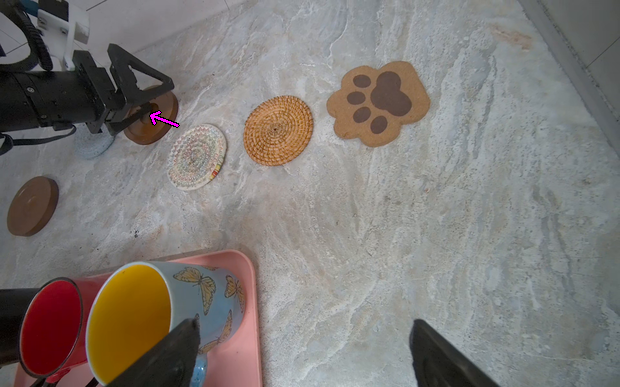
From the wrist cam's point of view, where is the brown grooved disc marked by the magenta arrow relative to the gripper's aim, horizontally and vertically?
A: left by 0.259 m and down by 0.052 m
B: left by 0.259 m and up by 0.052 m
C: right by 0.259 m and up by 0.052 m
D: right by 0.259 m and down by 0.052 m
B
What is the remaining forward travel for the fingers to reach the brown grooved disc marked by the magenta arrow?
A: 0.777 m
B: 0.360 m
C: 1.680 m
B
